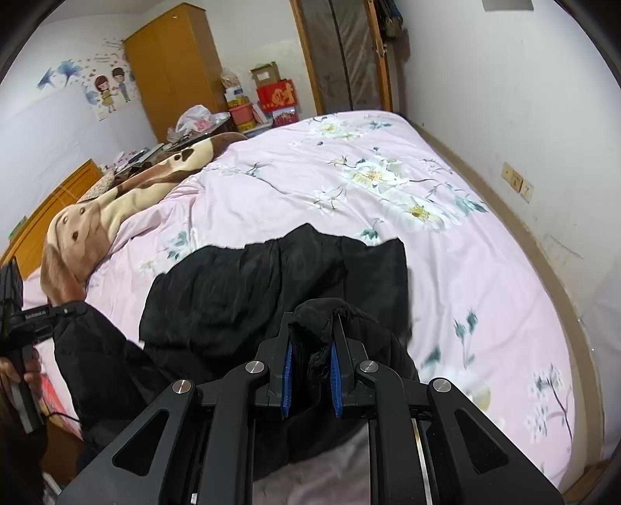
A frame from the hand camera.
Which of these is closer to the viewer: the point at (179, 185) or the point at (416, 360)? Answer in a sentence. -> Of the point at (179, 185) and the point at (416, 360), the camera is closer to the point at (416, 360).
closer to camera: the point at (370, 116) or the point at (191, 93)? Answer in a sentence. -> Of the point at (191, 93) and the point at (370, 116), the one nearer the lens is the point at (370, 116).
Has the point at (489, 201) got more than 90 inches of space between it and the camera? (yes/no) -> no
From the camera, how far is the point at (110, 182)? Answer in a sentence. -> The z-distance from the camera to the point at (110, 182) is 41.1 inches.
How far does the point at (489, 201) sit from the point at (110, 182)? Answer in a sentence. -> distance from the point at (110, 182) to the point at (489, 201) is roughly 92.6 inches
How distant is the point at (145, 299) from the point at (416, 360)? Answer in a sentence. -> A straight line from the point at (416, 360) to the point at (145, 299) would be 24.3 inches long.
